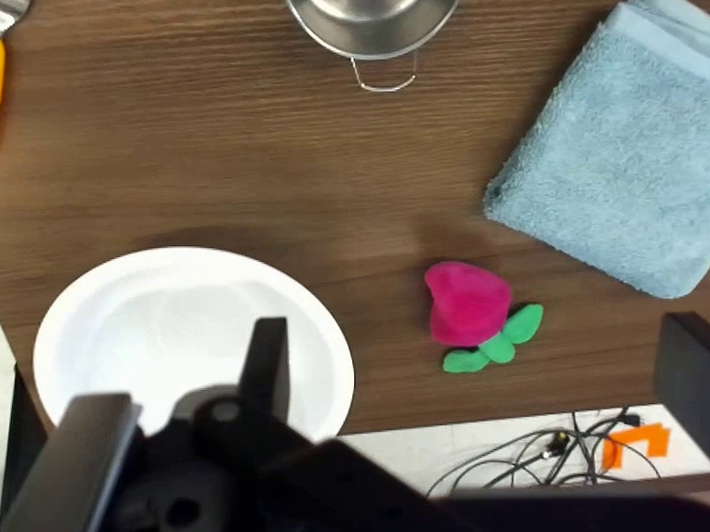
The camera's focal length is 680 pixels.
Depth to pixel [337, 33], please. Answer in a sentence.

From the lens, pixel [337, 33] is about 392 mm away.

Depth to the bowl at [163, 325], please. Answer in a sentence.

From the lens, the bowl at [163, 325] is about 497 mm away.

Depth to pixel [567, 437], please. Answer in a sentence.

From the lens, pixel [567, 437] is about 1391 mm away.

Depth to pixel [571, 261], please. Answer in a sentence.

From the lens, pixel [571, 261] is about 498 mm away.

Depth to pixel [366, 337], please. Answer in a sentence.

From the lens, pixel [366, 337] is about 528 mm away.

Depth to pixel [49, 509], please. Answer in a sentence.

From the lens, pixel [49, 509] is about 91 mm away.

